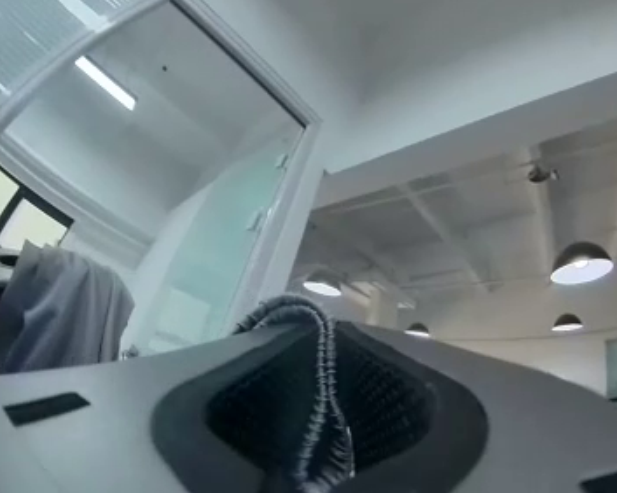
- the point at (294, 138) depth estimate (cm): 119
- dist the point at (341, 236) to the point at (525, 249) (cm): 295
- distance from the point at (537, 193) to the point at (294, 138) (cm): 299
